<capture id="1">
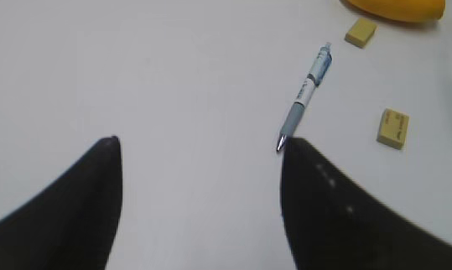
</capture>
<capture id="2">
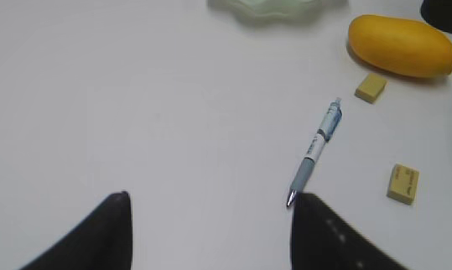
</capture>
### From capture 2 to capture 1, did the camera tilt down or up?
Down.

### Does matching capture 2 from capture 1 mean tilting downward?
No.

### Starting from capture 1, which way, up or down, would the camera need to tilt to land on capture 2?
Up.

